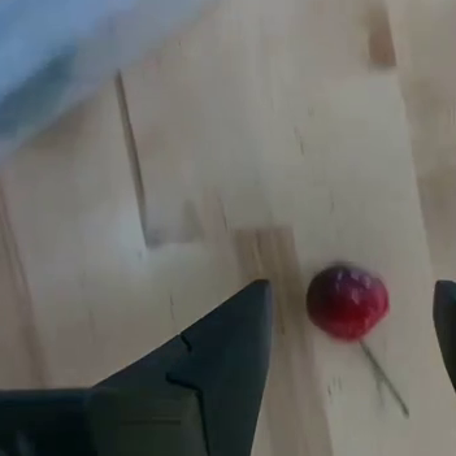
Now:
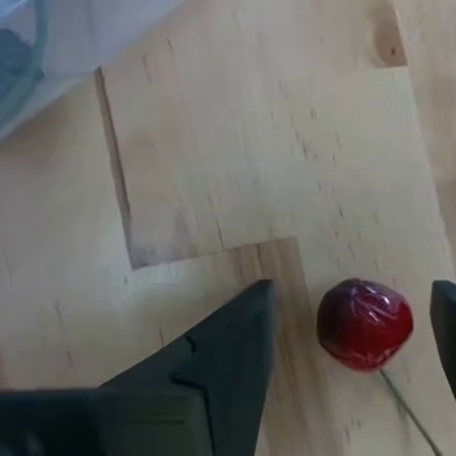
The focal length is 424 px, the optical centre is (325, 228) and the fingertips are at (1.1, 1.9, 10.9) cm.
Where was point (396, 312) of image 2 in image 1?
[376, 292]
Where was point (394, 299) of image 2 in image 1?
[374, 279]
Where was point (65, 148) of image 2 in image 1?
[88, 140]
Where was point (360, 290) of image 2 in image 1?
[345, 274]
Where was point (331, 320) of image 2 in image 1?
[320, 299]
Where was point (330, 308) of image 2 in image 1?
[319, 289]
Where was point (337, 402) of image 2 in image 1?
[321, 367]
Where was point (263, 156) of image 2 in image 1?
[264, 150]
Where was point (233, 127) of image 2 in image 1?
[237, 123]
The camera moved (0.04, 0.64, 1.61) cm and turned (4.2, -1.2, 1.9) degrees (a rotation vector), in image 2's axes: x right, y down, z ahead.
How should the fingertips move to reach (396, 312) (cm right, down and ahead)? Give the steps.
In image 1: (376, 292)
Lens distortion: small
With the camera's turn undone = (376, 292) rotated by (-4.2, 1.2, -1.9) degrees = (388, 323)
Parallax in y = 323 − 312 = 11 px
Pixels from centre = 323 − 228 = 95 px
Depth = (focal length × move down − pixels from centre × move ahead) / parallax = (424 × 0.64 − 95 × 1.61) / 11 = (271.36 − 152.95) / 11 = 118.41 / 11 = 10.8 cm
Right of the camera = (x − centre x) × depth / focal length = (396 − 325) × 10.8 / 424 = 1.8 cm
Down from the camera = (y − centre y) × depth / focal length = (312 − 228) × 10.8 / 424 = 2.1 cm
From the fingertips = (right, down, depth) − fingertips = (1.8, 2.1, 10.8) − (1.1, 1.9, 10.9) = (0.7, 0.2, -0.1) cm
Between the fingers? yes
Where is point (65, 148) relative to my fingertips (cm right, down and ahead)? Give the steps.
In image 1: (88, 140)
Lens distortion: small
With the camera's turn undone = (88, 140) rotated by (-4.2, 1.2, -1.9) degrees = (100, 180)
Parallax in x = 100 − 65 = 35 px
Pixels from centre = 100 − 325 = -225 px
Depth = (focal length × move right − pixels from centre × move ahead) / parallax = (424 × 0.04 − (-225) × 1.61) / 35 = (16.96 − (-362.25)) / 35 = 379.21 / 35 = 10.8 cm
Right of the camera = (x − centre x) × depth / focal length = (65 − 325) × 10.8 / 424 = -6.6 cm
Down from the camera = (y − centre y) × depth / focal length = (148 − 228) × 10.8 / 424 = -2.0 cm
From the fingertips = (right, down, depth) − fingertips = (-6.6, -2.0, 10.8) − (1.1, 1.9, 10.9) = (-7.7, -3.9, -0.1) cm
Between the fingers? no
